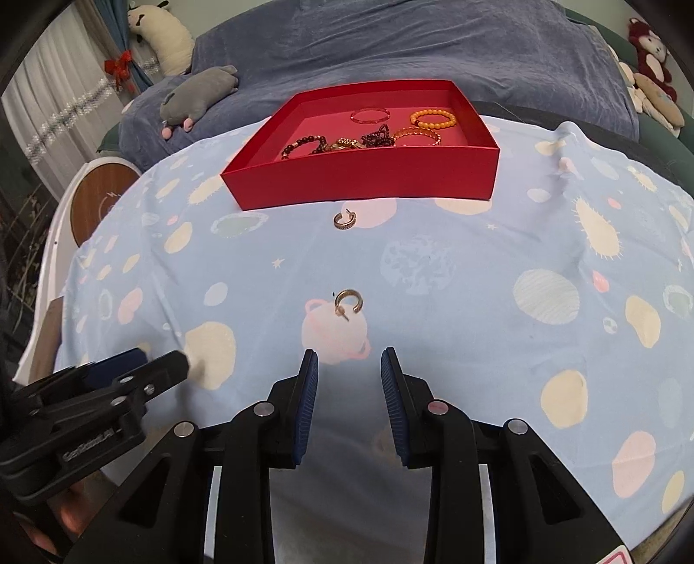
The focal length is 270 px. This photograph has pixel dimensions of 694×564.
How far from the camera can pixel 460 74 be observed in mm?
587

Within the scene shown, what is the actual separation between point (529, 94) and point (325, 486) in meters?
1.03

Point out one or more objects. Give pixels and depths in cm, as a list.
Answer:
- red box (364,180): 20.5 cm
- grey plush toy (200,93): 77.9 cm

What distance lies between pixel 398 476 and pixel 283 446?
0.07 metres

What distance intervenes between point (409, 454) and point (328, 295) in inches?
4.81

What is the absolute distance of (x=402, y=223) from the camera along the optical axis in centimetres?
19.7

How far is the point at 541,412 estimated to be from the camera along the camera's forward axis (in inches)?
4.15

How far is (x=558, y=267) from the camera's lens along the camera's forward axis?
5.72 inches

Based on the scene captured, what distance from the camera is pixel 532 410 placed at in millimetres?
108

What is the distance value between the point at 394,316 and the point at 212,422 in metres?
0.13

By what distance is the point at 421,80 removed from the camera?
0.937 feet

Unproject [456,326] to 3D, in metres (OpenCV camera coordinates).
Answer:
(0.062, 0.020, 0.145)

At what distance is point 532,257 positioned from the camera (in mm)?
156

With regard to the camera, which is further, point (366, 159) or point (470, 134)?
point (470, 134)

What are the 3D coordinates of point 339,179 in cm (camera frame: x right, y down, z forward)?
(-0.7, -9.2, 20.7)

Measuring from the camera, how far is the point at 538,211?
7.03 inches

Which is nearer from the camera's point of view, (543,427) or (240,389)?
(543,427)

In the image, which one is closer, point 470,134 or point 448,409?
point 448,409
